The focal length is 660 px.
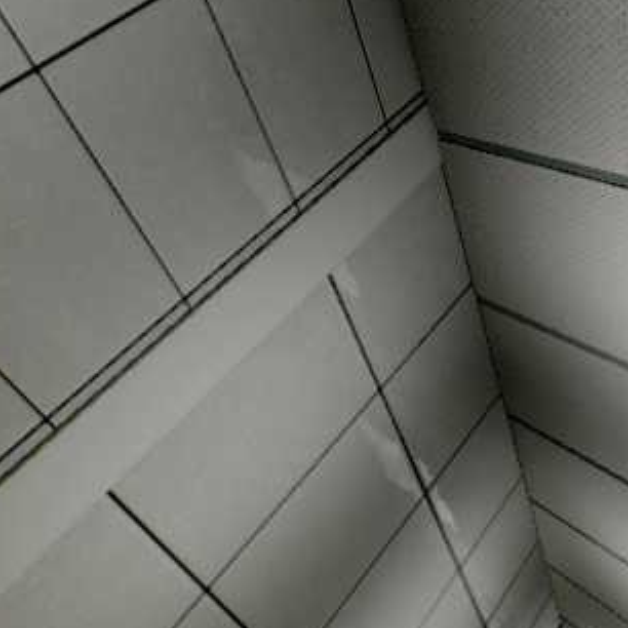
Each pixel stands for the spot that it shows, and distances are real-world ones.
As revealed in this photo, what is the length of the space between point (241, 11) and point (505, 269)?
167 cm

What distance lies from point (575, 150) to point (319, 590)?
2.25 meters

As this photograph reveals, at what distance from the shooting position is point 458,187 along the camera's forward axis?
2.68 m

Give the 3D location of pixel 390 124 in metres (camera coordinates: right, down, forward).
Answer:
(0.29, -0.72, 2.36)

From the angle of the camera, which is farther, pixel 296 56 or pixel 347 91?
pixel 347 91

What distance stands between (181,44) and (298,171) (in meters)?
0.61

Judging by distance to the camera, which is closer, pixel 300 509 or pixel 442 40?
pixel 442 40

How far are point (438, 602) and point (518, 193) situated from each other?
276 centimetres

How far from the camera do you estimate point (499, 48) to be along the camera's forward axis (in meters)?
1.97

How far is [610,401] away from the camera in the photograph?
120 inches

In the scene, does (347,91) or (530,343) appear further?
(530,343)

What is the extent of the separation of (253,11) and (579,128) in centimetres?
109

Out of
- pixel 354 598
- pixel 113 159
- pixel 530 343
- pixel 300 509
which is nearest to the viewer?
pixel 113 159

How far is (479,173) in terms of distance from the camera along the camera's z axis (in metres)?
2.51

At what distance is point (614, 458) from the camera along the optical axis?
341 centimetres

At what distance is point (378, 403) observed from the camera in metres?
3.02

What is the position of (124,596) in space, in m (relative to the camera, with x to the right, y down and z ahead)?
(-0.61, 0.88, 2.41)

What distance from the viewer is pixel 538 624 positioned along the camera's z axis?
5.82 m

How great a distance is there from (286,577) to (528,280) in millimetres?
1611

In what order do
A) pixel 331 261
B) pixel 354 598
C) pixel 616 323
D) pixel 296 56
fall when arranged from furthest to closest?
1. pixel 354 598
2. pixel 616 323
3. pixel 331 261
4. pixel 296 56

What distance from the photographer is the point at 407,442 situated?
3319 mm

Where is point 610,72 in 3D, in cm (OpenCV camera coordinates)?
(86, -69, 176)

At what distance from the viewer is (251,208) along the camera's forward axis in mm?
2083
